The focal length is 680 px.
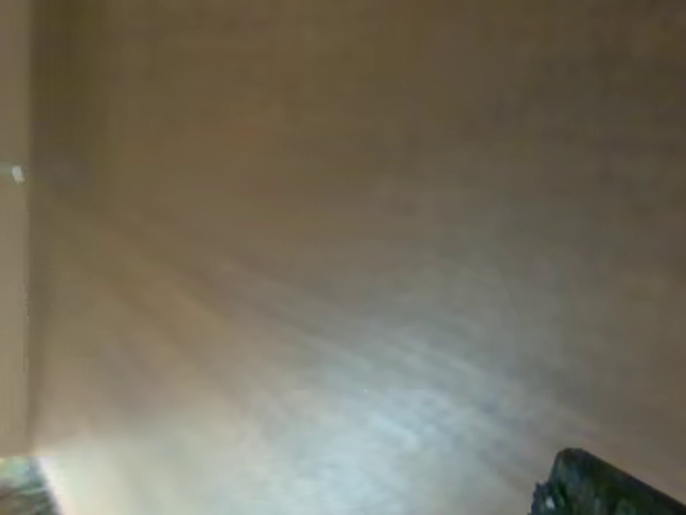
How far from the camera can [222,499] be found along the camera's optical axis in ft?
1.336

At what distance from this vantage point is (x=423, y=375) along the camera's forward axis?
0.261 meters

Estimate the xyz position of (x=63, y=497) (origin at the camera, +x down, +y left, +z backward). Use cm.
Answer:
(28.0, 32.4, -75.8)

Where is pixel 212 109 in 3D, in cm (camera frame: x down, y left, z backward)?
(-8.6, 7.7, -38.8)

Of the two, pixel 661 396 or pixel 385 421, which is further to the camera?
pixel 385 421

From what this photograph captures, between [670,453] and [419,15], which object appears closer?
[670,453]

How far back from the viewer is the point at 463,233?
0.241 metres

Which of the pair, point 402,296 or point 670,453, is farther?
point 402,296

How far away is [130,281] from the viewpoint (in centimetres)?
52.2

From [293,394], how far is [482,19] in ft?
0.632

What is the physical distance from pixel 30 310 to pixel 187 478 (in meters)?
0.479

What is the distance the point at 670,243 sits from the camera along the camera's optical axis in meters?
0.186

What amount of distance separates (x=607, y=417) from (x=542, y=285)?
0.132 feet

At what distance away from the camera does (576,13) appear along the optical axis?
0.202 meters

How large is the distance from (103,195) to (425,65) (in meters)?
0.397

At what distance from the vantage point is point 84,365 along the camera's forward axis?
2.127ft

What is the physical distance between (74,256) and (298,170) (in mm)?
419

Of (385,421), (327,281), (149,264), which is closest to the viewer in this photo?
(385,421)

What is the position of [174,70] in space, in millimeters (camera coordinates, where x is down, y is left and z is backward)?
(-123, 110, -430)

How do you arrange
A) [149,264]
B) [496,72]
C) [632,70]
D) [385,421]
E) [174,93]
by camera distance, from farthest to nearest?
[149,264], [174,93], [385,421], [496,72], [632,70]

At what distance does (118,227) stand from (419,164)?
35.4 cm

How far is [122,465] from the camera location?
0.563 m

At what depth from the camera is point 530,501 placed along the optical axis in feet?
0.746
